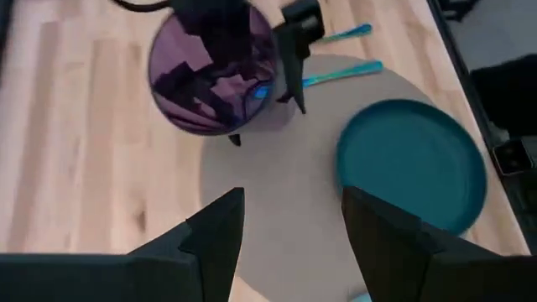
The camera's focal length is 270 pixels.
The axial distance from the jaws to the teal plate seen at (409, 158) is 26.1 cm.
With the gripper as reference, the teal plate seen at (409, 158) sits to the right.
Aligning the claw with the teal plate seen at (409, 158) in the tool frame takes 18.4 cm right and 8.2 cm down.
